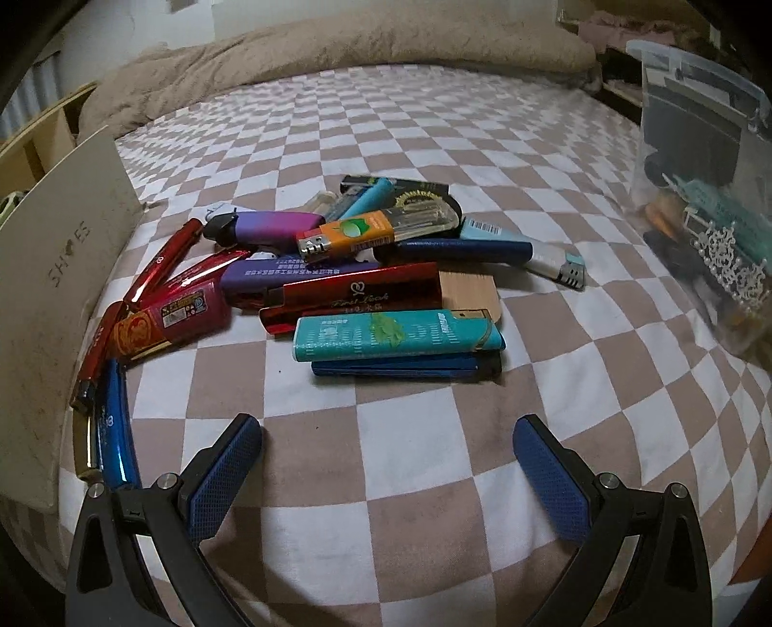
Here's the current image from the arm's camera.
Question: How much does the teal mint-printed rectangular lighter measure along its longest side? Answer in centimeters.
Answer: 8.0 centimetres

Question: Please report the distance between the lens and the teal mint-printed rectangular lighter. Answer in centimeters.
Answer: 11.4 centimetres

